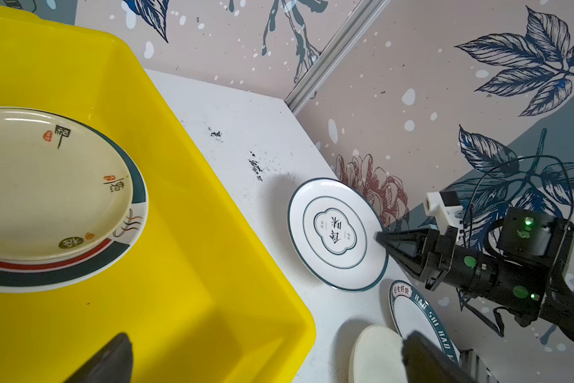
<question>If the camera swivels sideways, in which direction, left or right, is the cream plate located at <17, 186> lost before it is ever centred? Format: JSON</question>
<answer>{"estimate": "right"}</answer>
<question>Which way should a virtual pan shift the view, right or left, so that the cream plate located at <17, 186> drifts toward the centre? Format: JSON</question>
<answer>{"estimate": "left"}</answer>
